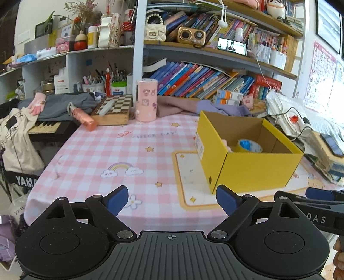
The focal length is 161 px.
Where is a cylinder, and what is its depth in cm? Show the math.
Location: (145, 100)
Edges: (137, 100), (157, 100)
Span in the image = 157 - 137 = 20 px
Real span ~ 7.2 cm
Distance = focal length * real span / span in the image = 161 * 7.2 / 20 = 58.0 cm
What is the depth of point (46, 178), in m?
0.30
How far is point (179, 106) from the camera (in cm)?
68.6
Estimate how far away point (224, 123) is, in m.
0.46
